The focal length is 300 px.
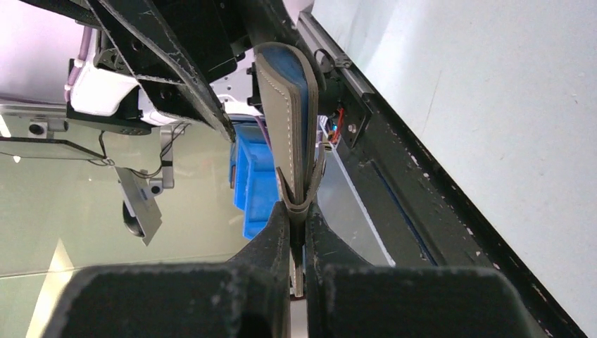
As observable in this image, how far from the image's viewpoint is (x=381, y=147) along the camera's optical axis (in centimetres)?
41.0

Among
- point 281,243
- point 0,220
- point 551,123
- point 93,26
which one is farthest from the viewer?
point 0,220

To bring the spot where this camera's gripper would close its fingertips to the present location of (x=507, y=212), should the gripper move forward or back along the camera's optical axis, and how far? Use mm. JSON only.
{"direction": "forward", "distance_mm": 101}

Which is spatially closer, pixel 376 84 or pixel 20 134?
pixel 376 84

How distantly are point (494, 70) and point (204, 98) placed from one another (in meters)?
0.252

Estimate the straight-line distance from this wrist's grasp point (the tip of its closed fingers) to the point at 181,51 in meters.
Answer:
0.091

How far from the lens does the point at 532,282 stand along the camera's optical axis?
236 millimetres

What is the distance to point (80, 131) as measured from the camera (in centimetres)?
75.5

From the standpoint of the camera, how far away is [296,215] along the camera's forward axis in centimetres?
11.5

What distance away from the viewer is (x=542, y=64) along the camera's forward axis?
226 mm

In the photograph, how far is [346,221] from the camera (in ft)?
1.630

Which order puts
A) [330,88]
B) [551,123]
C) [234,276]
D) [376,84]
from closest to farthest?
[234,276]
[551,123]
[376,84]
[330,88]

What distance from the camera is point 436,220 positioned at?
0.319 meters

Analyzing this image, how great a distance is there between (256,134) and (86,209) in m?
1.020

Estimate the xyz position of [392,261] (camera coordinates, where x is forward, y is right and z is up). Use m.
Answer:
(0.385, 0.117, -0.116)

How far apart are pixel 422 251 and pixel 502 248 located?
0.087 meters

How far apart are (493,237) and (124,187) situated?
27.92 inches

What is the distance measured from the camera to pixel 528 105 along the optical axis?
0.235 metres

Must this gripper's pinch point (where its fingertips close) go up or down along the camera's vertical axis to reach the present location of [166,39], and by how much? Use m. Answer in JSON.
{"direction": "up", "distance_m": 0.077}

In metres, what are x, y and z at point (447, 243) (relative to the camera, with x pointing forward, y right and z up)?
(0.306, 0.149, -0.075)

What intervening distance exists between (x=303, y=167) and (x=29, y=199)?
1605 millimetres

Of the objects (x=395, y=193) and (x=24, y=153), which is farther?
(x=24, y=153)

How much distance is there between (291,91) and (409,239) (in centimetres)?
30.6

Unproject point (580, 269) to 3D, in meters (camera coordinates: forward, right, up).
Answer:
(0.204, 0.190, -0.067)

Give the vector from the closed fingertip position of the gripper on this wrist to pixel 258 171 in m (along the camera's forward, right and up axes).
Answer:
(0.534, -0.096, 0.015)

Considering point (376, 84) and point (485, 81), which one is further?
point (376, 84)

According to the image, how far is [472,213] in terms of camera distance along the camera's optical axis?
0.285m
